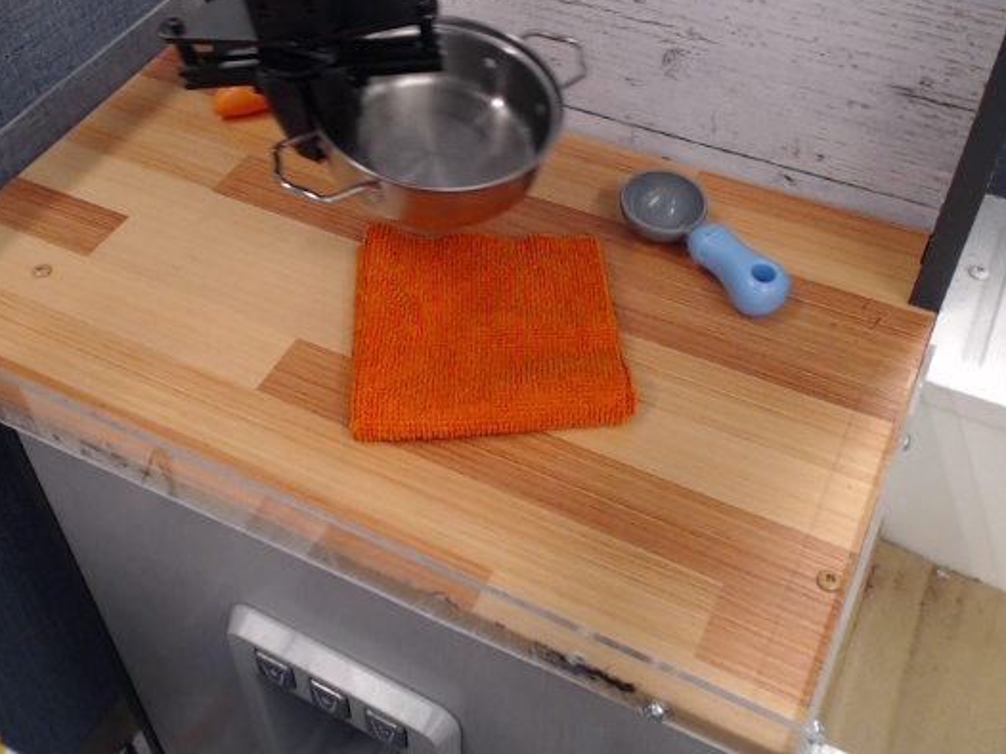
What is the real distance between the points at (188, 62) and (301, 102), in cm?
4.5
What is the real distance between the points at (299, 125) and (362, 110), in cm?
2.6
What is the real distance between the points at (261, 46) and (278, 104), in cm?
2.3
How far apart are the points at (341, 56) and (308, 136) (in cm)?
4.2
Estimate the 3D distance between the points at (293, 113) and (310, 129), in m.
0.018
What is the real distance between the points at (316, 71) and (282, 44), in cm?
2.5
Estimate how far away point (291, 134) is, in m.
0.458
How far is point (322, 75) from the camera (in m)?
0.431
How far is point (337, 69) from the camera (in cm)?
42.8
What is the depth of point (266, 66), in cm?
43.2
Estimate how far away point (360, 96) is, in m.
0.440
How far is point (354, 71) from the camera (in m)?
0.430
